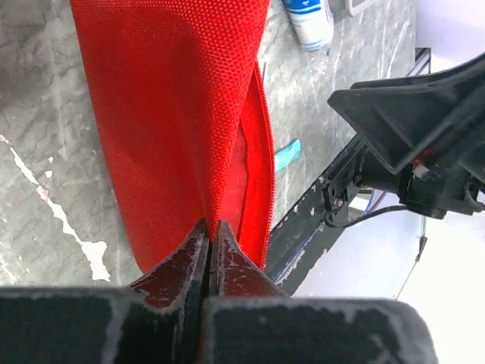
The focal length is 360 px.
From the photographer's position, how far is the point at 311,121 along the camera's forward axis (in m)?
0.41

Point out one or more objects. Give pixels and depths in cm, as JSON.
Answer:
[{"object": "red pouch", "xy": [175, 97], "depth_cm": 14.4}]

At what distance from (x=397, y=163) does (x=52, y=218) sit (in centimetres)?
24.2

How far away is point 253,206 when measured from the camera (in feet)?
0.62

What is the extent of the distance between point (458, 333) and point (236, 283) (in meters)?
0.97

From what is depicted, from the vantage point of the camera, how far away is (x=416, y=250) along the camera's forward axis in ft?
3.12

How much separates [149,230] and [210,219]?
104mm

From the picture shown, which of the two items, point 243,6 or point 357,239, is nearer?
point 243,6

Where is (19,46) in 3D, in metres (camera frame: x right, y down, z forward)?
(-0.116, -0.071, 0.183)

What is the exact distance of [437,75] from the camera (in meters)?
0.29

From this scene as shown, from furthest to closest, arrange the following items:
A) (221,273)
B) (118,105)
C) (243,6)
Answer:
(118,105)
(243,6)
(221,273)

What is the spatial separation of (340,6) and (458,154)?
19.7 centimetres

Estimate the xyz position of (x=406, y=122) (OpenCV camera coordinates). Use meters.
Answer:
(0.119, -0.043, 0.264)

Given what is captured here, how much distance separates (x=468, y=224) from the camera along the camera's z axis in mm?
953

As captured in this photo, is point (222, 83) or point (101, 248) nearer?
point (222, 83)

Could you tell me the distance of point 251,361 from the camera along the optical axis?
1.21 inches

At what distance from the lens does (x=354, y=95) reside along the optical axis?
0.28 meters

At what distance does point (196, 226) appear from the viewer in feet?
0.43
